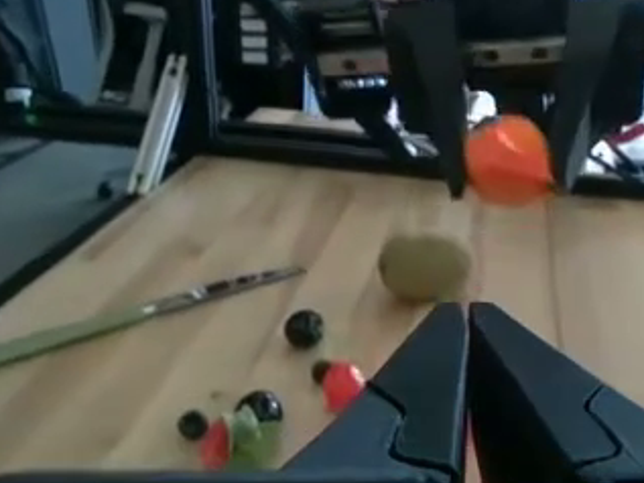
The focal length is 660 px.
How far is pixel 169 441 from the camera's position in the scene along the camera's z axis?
1.178ft

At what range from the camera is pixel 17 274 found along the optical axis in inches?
20.17

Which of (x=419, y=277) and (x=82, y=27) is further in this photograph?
(x=82, y=27)

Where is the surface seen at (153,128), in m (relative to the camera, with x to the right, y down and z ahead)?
(-0.161, -0.110, 0.670)

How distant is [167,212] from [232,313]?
0.180 m

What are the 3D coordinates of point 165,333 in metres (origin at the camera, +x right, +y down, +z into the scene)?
(-0.098, 0.059, 0.444)

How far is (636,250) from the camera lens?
1.763 feet

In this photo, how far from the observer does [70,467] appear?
34.5 centimetres

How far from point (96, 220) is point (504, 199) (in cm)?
46.1

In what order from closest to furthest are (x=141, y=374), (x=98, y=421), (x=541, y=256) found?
(x=98, y=421) → (x=141, y=374) → (x=541, y=256)

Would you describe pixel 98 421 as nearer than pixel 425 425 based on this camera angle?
No

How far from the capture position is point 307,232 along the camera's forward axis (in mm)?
571

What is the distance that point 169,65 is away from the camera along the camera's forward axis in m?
0.690

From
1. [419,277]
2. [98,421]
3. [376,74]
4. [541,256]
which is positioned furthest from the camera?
[541,256]

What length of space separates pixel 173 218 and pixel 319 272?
0.159m

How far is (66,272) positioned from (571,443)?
1.644 feet

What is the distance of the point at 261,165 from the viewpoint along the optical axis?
71.7 centimetres

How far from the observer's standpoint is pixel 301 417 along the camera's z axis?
0.372 m

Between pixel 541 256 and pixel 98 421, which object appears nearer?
pixel 98 421

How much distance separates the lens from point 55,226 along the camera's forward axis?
2.498 meters

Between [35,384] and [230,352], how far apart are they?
108 millimetres

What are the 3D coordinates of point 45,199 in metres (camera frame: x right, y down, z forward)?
(-1.048, -0.162, 2.711)

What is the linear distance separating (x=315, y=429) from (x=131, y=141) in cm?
50.3
